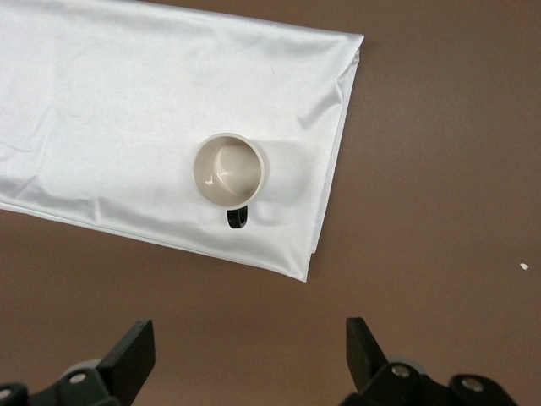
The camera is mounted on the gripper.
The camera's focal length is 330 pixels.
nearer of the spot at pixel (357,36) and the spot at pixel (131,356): The spot at pixel (131,356).
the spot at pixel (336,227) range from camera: 0.49 m.
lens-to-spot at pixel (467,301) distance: 0.48 m.
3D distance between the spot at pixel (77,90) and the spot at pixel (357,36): 0.42 m.
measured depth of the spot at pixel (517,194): 0.44 m.
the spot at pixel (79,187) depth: 0.52 m.
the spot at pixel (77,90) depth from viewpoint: 0.50 m.
